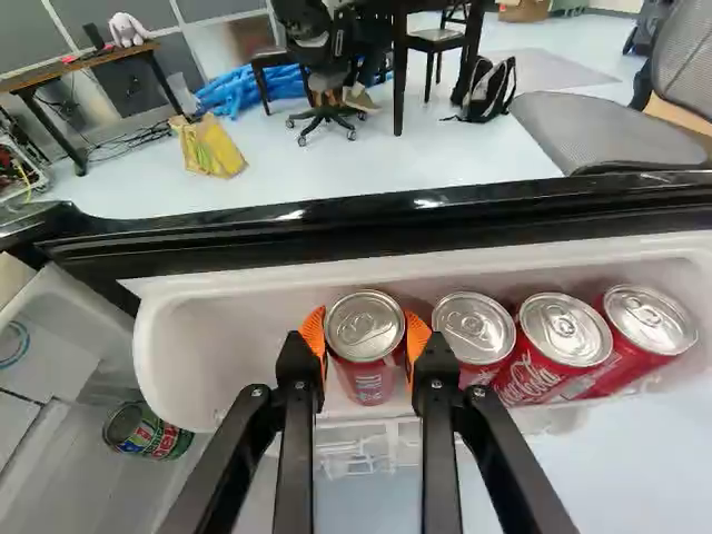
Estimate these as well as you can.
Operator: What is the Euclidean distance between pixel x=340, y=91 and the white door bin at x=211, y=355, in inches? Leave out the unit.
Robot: 100.1
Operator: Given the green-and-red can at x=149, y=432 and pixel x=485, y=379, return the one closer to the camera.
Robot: pixel x=485, y=379
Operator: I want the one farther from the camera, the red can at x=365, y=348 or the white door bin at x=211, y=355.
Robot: white door bin
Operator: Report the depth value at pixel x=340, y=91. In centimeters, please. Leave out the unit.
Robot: 218.2
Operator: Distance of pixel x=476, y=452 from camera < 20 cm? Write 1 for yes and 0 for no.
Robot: 1
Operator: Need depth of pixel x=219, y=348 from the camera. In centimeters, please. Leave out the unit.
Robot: 20.2
